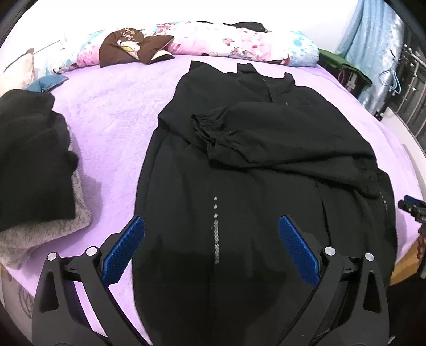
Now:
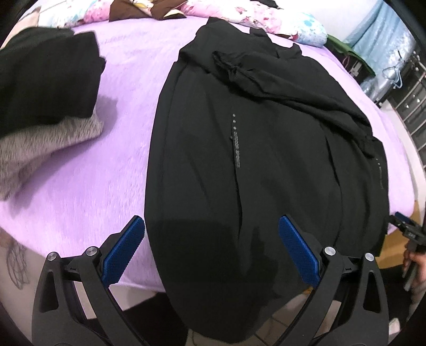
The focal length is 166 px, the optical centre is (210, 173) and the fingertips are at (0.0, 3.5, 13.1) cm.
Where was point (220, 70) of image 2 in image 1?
[199, 139]
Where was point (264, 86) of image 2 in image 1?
[249, 153]
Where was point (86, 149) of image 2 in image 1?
[80, 239]
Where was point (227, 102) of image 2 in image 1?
[207, 183]
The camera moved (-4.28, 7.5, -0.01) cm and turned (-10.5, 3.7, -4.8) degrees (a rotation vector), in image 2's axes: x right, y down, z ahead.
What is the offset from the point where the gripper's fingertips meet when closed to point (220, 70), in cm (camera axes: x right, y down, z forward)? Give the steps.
Match in image 1: (199, 139)
Lens distortion: too large to triangulate
Depth by eye ≈ 24.5 cm
Right of the camera ≈ 1.6 cm
Down from the camera ≈ -17.9 cm
Offset = (right, down, depth) − fingertips = (1.6, -17.9, 24.5) − (0.0, 3.5, 13.1) = (1.6, -21.4, 11.4) cm
Is that point where the fingertips would close? no
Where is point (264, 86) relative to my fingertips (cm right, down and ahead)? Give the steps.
Match in image 1: (249, 153)
Lens distortion: too large to triangulate
Depth by eye ≈ 23.8 cm
Right of the camera ≈ 8.9 cm
Down from the camera ≈ -14.6 cm
Offset = (right, down, depth) − fingertips = (8.9, -14.6, 23.8) − (0.0, 3.5, 13.1) = (8.9, -18.1, 10.7) cm
Is that point where the fingertips would close? no
